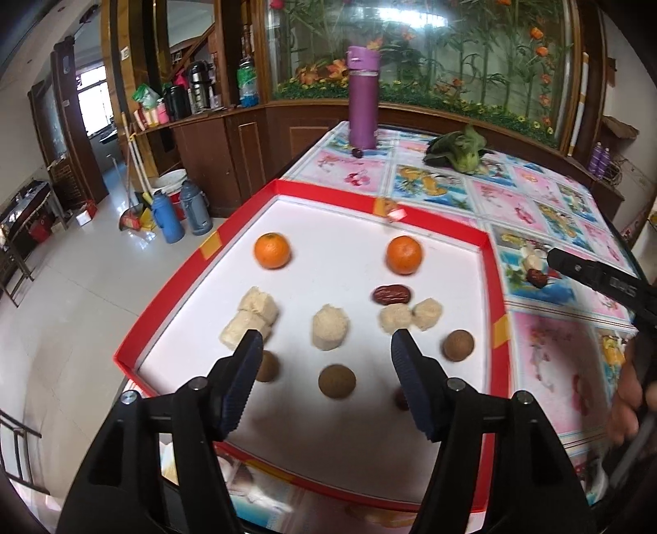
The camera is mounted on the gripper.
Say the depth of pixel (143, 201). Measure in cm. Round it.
Roughly 167 centimeters from the viewpoint.

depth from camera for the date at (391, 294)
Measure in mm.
Its depth is about 189 millimeters.

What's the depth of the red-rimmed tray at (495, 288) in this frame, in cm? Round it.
The camera is 19 centimeters from the red-rimmed tray at (495, 288).

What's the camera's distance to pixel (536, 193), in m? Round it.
I'd estimate 0.38 meters.

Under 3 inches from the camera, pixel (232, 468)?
No.

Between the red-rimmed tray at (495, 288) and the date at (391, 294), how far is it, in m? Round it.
Estimated: 0.10 meters.

